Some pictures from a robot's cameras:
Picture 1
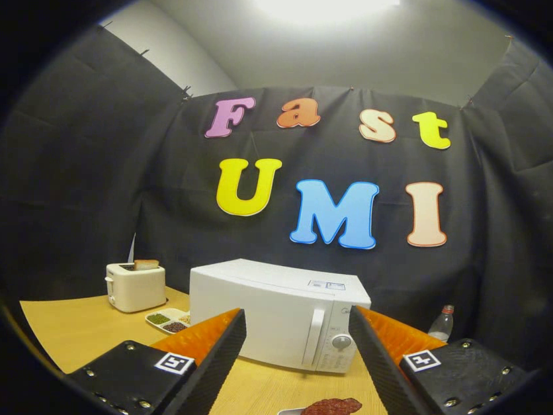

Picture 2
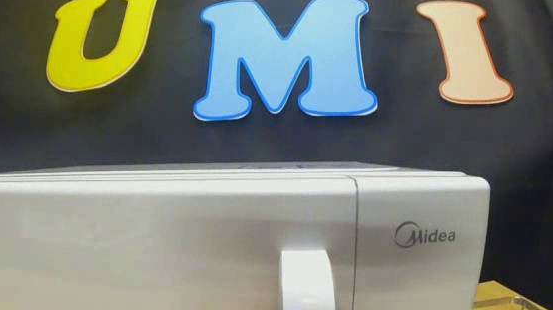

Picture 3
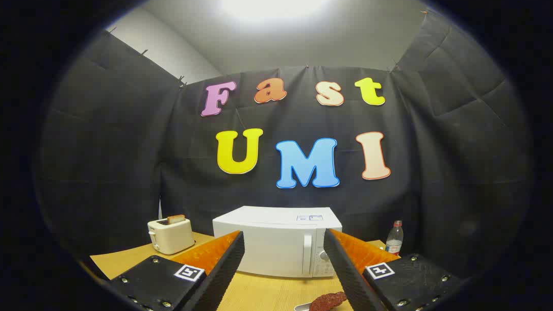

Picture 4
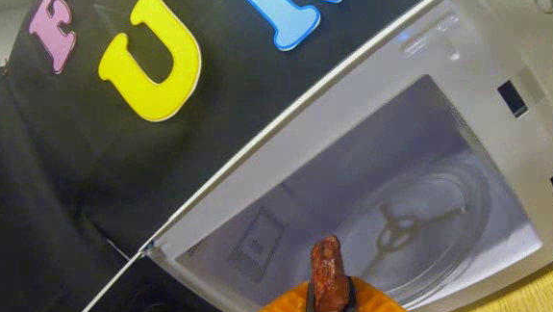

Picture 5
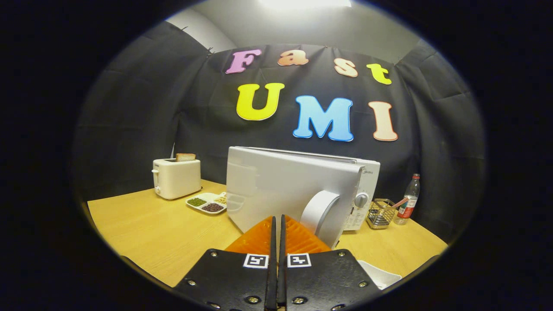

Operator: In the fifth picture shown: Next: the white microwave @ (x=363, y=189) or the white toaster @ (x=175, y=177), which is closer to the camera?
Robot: The white microwave.
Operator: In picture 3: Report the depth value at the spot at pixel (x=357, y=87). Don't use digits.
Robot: Nine hundred forty-five millimetres.
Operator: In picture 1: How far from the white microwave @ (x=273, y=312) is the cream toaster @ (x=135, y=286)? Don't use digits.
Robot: Four hundred sixty-six millimetres.
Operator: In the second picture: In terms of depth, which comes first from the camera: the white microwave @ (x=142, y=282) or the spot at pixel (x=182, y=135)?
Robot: The white microwave @ (x=142, y=282).
